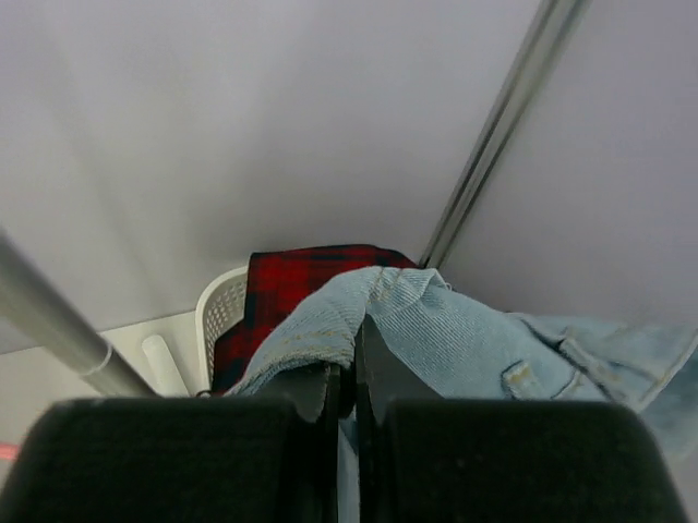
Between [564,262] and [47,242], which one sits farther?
[564,262]

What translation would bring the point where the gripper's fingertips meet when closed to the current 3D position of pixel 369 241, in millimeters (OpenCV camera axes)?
(25, -57, 497)

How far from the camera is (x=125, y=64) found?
0.321 m

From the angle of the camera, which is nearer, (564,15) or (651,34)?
(651,34)

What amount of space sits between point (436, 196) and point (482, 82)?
181 mm

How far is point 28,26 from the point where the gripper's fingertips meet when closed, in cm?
30.8

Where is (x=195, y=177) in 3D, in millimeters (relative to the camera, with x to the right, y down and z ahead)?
(-160, -90, 431)

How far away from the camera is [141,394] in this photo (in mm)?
264

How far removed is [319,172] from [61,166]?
9.76 inches

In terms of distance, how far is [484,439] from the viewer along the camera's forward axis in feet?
0.104

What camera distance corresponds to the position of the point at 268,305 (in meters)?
0.510

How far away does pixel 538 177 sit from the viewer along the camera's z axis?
491mm

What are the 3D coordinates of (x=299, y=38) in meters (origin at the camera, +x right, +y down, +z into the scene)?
(-0.045, -0.190, 0.353)

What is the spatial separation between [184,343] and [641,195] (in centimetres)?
56.8

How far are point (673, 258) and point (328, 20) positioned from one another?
0.361 meters

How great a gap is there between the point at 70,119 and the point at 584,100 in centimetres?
46.3

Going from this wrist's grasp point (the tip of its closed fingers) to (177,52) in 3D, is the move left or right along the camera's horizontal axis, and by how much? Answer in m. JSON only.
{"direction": "left", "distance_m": 0.135}

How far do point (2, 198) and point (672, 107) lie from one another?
0.577 meters

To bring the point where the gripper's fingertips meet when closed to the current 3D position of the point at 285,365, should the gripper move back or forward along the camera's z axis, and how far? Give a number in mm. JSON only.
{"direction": "back", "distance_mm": 54}

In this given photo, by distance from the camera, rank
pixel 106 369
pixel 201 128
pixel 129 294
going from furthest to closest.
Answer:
pixel 129 294, pixel 201 128, pixel 106 369

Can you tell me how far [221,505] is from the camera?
0.095 feet

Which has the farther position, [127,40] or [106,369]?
[127,40]

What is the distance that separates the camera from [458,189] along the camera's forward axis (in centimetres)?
60.2

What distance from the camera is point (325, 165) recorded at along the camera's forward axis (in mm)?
483

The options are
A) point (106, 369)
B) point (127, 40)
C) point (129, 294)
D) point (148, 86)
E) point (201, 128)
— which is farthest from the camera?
point (129, 294)

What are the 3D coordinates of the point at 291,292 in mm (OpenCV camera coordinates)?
(-73, 31, 510)

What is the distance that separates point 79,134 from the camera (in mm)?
352
